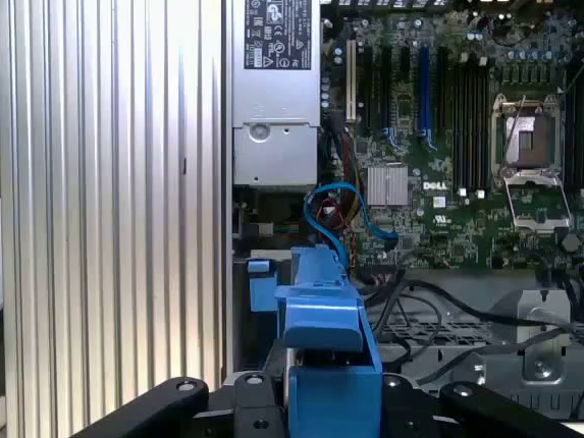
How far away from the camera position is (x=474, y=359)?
330mm

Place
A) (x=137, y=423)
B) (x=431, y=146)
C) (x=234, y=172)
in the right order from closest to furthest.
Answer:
1. (x=137, y=423)
2. (x=234, y=172)
3. (x=431, y=146)

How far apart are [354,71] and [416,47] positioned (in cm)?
7.5

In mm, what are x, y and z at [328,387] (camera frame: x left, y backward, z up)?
(-9, -98, -42)

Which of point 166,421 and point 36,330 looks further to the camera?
point 36,330

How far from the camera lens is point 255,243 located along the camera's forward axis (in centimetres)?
34.8

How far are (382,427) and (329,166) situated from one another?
35.4 cm

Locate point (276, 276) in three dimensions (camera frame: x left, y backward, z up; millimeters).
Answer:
(12, -317, -45)

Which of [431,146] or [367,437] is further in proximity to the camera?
[431,146]

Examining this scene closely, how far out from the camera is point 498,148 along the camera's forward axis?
1.486 ft

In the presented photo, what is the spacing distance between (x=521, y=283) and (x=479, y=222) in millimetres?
90

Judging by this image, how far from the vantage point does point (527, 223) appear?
0.455 meters

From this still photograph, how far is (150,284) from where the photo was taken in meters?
0.458

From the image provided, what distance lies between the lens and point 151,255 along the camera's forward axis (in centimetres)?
45.9

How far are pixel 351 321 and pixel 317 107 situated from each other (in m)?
0.228

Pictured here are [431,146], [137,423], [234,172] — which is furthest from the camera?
[431,146]

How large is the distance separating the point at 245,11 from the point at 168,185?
22.5 cm

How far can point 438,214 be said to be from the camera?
1.489 ft

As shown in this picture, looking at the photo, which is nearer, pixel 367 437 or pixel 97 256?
pixel 367 437

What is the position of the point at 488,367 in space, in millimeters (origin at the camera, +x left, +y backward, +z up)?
(-183, -374, -138)

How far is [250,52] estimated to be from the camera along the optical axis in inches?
11.83

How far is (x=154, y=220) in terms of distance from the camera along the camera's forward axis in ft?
1.507

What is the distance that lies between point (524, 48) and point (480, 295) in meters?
0.280
